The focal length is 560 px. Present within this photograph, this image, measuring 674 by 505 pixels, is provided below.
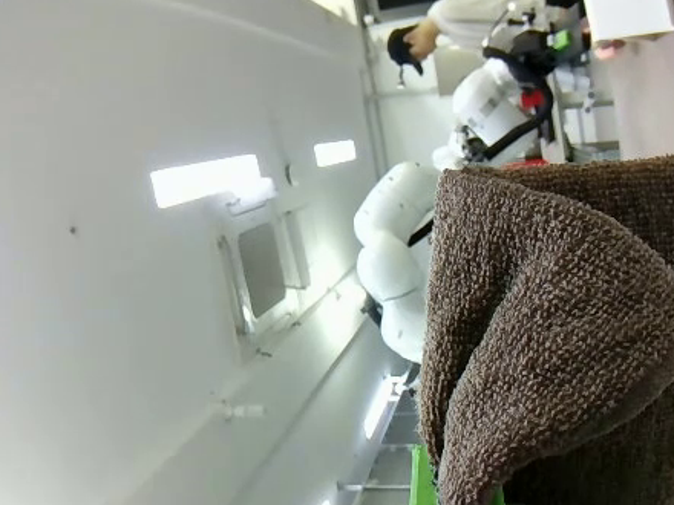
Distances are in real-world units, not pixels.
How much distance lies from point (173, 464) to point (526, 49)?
231.2 centimetres

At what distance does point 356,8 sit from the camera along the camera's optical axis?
5953mm

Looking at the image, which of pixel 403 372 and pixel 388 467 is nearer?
pixel 388 467

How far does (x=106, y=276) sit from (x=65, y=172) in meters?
0.48

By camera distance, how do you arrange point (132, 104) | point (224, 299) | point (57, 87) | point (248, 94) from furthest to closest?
point (248, 94) > point (224, 299) > point (132, 104) > point (57, 87)

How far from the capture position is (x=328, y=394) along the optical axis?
4.17 m

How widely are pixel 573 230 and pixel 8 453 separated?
2.05 metres

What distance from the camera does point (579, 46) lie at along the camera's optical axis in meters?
0.78

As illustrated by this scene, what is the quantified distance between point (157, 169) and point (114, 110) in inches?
14.98

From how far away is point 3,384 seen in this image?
66.08 inches

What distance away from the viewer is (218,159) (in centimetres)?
319.8

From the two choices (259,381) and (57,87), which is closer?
(57,87)

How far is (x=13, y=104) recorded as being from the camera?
6.112 feet

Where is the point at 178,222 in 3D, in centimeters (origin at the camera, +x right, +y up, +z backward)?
(-80.9, 16.3, -278.2)

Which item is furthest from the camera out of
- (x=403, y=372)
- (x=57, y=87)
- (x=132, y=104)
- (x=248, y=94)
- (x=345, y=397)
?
(x=403, y=372)

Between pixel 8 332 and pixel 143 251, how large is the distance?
846 mm

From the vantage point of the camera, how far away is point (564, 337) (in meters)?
0.11

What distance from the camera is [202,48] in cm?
314.9

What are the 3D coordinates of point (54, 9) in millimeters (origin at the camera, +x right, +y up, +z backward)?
(-1218, 1086, -2069)

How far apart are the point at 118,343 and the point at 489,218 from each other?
2383 millimetres

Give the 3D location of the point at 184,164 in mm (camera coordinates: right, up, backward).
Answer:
(-804, 477, -2872)

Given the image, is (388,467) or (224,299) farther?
(388,467)

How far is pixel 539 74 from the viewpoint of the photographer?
2.959ft
